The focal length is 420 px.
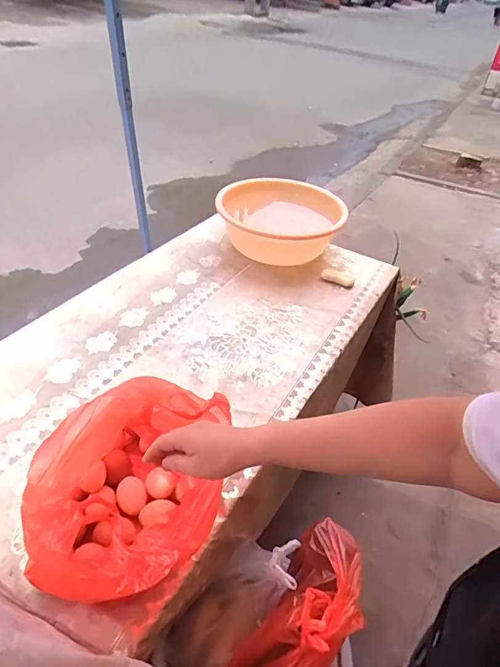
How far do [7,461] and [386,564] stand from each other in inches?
43.88

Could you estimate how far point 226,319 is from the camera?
100.7 cm

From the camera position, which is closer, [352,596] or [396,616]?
[352,596]

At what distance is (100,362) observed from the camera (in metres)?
0.863

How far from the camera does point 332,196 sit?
127.5 centimetres

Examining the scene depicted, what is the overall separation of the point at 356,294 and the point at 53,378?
2.484ft

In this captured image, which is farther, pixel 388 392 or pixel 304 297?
pixel 388 392

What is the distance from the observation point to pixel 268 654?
64.3cm

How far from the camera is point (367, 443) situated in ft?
1.338

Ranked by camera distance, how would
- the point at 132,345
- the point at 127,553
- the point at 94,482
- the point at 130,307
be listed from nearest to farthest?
the point at 127,553 → the point at 94,482 → the point at 132,345 → the point at 130,307

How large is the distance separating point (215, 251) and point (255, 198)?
0.265 m

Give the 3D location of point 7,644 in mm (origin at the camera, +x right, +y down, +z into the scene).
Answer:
(-216, 277, 375)

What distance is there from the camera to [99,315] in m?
0.989

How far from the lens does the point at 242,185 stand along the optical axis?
1.339m

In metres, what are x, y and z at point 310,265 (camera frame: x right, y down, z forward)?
(0.175, -0.196, 1.225)

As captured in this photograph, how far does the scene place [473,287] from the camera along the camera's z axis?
253.8 centimetres

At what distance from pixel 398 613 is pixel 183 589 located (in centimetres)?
85.9

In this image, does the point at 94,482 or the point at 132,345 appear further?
the point at 132,345

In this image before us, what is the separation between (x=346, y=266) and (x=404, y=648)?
101.7cm

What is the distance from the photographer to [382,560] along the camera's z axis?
1282mm

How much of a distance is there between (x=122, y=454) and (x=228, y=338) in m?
0.378

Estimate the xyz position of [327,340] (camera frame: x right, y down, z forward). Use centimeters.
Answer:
(17.8, 1.6, 97.0)

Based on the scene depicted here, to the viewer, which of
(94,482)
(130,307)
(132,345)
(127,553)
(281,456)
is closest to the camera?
(281,456)
